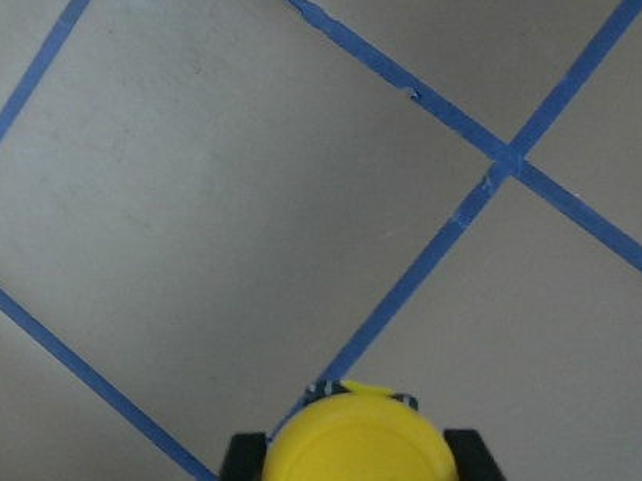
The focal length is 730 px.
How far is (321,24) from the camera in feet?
1.233

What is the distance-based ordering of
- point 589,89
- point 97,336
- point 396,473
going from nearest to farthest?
point 396,473, point 589,89, point 97,336

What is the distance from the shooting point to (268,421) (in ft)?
1.342

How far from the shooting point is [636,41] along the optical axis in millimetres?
348

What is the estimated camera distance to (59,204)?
41.8 centimetres

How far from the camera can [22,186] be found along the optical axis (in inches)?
16.58

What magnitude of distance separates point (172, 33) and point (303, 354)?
189 millimetres

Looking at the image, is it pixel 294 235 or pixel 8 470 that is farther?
pixel 8 470

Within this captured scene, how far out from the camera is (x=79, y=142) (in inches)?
16.17

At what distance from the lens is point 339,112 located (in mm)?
380

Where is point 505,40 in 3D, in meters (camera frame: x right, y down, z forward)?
(0.091, -0.099, 0.359)

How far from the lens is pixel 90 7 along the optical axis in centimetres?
40.0

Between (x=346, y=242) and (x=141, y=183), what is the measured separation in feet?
0.395

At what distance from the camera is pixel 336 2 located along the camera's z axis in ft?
1.224

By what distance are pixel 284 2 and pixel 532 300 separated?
200 mm

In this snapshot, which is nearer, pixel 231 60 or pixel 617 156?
pixel 617 156

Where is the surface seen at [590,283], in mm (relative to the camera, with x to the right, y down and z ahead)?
(134, 21, 366)

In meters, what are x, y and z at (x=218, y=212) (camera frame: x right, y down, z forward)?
(-0.056, -0.016, 0.400)

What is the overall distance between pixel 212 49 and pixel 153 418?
0.212 meters

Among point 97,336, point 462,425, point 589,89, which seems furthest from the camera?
point 97,336

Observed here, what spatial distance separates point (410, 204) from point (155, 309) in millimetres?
156

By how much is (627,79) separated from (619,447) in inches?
7.17

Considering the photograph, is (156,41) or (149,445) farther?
(149,445)
